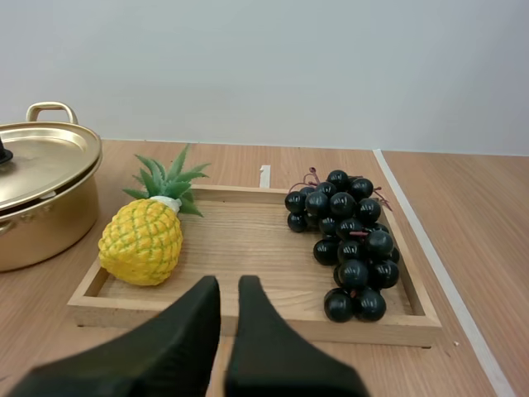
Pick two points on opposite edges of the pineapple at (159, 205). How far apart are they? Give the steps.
True size ≈ 13.2 cm
Opposite edges: (127, 281), (186, 145)
Size in the image = √((186 − 127)² + (281 − 145)²) = 148 px
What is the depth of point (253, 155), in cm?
45.9
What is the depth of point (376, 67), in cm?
41.3
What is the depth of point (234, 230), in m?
0.315
